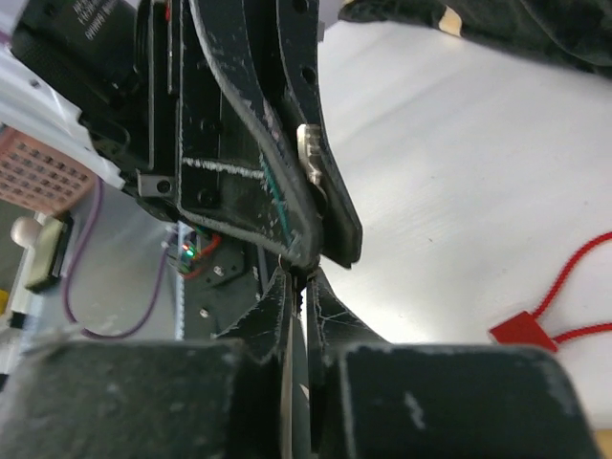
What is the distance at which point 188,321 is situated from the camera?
45.3 centimetres

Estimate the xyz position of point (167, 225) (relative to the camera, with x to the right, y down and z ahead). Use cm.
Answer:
(-20.9, -0.8, 56.5)

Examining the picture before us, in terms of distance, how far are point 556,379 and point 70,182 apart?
2.787 ft

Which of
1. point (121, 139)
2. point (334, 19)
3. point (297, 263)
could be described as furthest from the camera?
point (334, 19)

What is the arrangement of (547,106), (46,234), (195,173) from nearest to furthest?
(195,173)
(547,106)
(46,234)

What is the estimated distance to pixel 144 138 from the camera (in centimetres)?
26.5

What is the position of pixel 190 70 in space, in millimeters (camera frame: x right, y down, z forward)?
(-45, -62, 144)

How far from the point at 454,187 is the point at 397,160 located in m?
0.075

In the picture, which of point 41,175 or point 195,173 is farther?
point 41,175

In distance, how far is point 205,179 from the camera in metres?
0.154

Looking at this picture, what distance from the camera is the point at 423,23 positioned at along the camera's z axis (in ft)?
1.528

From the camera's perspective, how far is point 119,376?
0.032 meters

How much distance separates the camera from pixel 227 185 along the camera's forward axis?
151 mm

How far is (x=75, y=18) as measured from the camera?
0.188m

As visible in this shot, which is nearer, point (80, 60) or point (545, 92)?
point (80, 60)

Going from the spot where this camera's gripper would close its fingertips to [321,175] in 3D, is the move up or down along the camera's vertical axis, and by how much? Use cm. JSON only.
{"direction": "up", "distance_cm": 3.5}

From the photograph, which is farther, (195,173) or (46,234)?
(46,234)

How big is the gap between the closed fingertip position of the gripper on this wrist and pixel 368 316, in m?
0.214

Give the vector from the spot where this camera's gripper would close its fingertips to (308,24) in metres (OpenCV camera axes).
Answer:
(0.003, -0.104, 0.007)

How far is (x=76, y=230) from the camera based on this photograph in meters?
0.719

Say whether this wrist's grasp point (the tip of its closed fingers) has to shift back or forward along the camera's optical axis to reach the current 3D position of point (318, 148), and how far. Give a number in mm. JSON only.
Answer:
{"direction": "back", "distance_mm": 18}

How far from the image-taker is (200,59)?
0.145 m

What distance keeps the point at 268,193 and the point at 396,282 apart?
0.247 metres

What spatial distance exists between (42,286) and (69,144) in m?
0.445

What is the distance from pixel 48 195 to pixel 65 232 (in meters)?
0.082

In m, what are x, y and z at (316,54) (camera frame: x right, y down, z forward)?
(0.004, -0.074, 0.157)

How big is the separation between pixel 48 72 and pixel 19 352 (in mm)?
630
